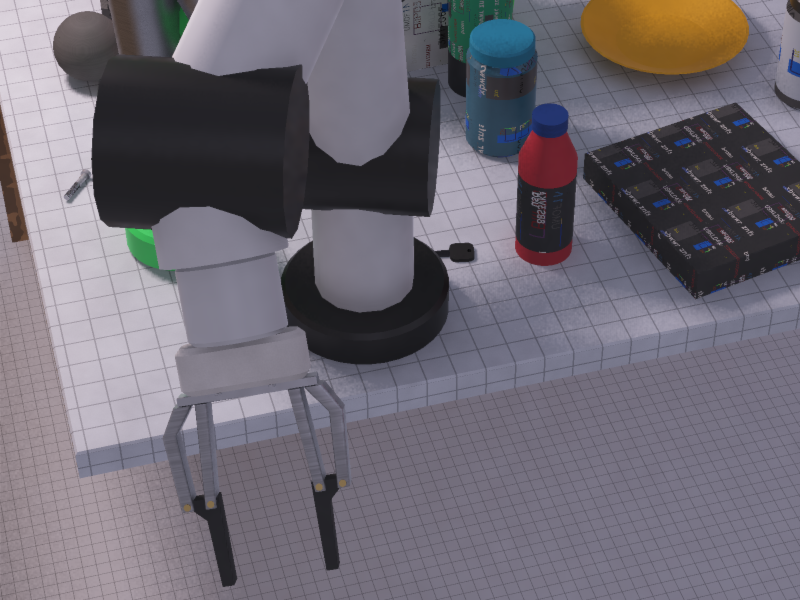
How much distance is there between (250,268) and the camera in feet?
3.897

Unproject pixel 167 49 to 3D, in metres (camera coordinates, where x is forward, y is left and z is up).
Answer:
(1.540, 0.184, 0.198)

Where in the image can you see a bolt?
[78, 183]

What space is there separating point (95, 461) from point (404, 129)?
35.9 centimetres

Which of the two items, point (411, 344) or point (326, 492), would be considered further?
point (411, 344)

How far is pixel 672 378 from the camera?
253.1 centimetres

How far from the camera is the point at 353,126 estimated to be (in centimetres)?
142.3

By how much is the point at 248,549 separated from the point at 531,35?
85.4 centimetres

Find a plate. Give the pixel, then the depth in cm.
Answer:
(665,33), 192.3 cm

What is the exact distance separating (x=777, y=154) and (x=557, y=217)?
9.21 inches

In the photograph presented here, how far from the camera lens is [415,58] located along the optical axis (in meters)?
1.878

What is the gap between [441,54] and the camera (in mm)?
1885

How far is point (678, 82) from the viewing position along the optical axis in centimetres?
187.0

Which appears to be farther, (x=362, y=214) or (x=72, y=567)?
(x=72, y=567)

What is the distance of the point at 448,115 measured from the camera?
72.25 inches

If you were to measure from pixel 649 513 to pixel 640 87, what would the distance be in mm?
683

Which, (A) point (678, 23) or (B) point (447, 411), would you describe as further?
(B) point (447, 411)

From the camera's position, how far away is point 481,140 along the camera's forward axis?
1774 mm

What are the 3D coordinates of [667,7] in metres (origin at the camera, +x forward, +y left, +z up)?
(1.950, -0.268, 0.293)
